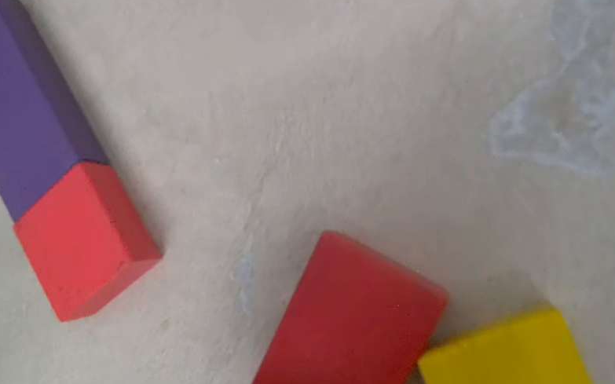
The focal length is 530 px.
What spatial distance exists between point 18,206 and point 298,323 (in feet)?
0.287

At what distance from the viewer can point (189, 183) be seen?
0.480ft

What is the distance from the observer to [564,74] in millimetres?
124

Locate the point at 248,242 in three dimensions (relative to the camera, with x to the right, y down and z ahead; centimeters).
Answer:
(-1.6, 1.3, 14.0)

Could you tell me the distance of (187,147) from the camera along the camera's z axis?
5.80 inches

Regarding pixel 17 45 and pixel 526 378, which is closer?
pixel 526 378

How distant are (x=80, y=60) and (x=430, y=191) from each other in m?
0.109

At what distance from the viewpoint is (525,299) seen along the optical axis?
0.121m

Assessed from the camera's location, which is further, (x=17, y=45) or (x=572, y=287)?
(x=17, y=45)

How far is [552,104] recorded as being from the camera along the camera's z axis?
124 mm

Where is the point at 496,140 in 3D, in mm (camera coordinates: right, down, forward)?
(42, -10, 126)

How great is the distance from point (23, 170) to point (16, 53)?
31 millimetres

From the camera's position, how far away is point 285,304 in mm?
136

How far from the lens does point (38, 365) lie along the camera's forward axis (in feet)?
0.512

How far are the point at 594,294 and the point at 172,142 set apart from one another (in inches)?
4.30

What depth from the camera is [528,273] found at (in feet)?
0.399

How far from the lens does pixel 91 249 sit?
0.136 meters

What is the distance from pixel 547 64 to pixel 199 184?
0.287 feet

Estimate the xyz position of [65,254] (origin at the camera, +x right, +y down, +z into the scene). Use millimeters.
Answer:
(-67, 16, 138)

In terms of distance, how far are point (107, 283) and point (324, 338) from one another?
2.35 inches

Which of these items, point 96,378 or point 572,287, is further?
point 96,378
